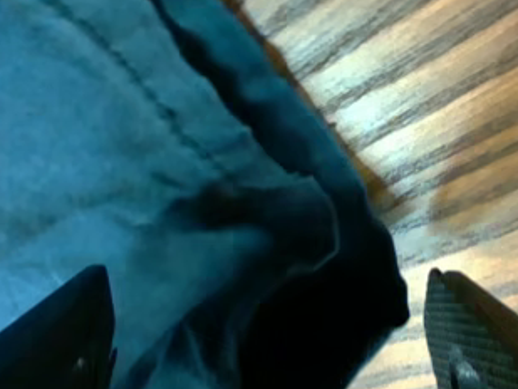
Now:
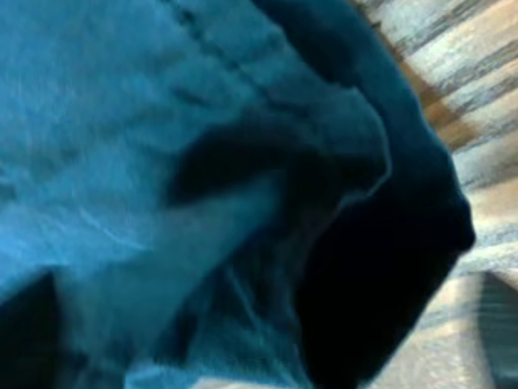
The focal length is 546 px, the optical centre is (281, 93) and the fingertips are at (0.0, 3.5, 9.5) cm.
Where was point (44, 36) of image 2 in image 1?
[35, 118]
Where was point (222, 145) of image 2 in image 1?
[192, 220]
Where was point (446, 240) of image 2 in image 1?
[383, 316]
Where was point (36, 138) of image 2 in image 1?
[15, 204]
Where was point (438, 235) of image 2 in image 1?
[376, 310]
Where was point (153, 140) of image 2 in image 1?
[128, 213]
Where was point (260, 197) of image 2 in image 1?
[222, 265]
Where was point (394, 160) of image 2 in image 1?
[342, 239]
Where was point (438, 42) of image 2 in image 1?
[384, 142]
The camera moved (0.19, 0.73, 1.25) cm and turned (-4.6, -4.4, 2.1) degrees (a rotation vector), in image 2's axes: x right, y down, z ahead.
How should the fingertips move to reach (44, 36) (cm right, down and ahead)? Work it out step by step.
Same point in image 1: (35, 118)
Lens distortion: small
With the camera's turn undone = (35, 118) rotated by (4.6, 4.4, -2.1) degrees = (84, 82)
Disparity in y = 82 - 36 = 46 px
Pixels from centre = 82 - 93 = -11 px
Depth = (focal length · move down - pixels from centre · move ahead) / disparity = (546 · 0.73 - (-11) · 1.25) / 46 = (398.58 - (-13.75)) / 46 = 412.33 / 46 = 9.0 cm
Right of the camera = (x - centre x) · depth / focal length = (44 - 281) · 9.0 / 546 = -3.9 cm
Down from the camera = (y - centre y) · depth / focal length = (36 - 93) · 9.0 / 546 = -0.9 cm
From the fingertips = (right, down, depth) - fingertips = (-3.9, -0.9, 9.0) - (0.0, 3.5, 9.5) = (-3.9, -4.4, -0.5) cm
Is that point where the fingertips would close? no
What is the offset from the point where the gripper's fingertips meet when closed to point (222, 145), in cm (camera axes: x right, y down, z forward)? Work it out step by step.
Same point in image 1: (192, 220)
Lens distortion: small
With the camera's turn undone = (192, 220) rotated by (4.6, 4.4, -2.1) degrees = (239, 176)
Disparity in y = 176 - 145 = 31 px
Pixels from centre = 176 - 93 = 83 px
Depth = (focal length · move down - pixels from centre · move ahead) / disparity = (546 · 0.73 - 83 · 1.25) / 31 = (398.58 - 103.75) / 31 = 294.83 / 31 = 9.5 cm
Right of the camera = (x - centre x) · depth / focal length = (222 - 281) · 9.5 / 546 = -1.0 cm
Down from the camera = (y - centre y) · depth / focal length = (145 - 93) · 9.5 / 546 = 0.9 cm
From the fingertips = (right, down, depth) - fingertips = (-1.0, 0.9, 9.5) - (0.0, 3.5, 9.5) = (-1.0, -2.6, 0.0) cm
Is that point where the fingertips would close? no
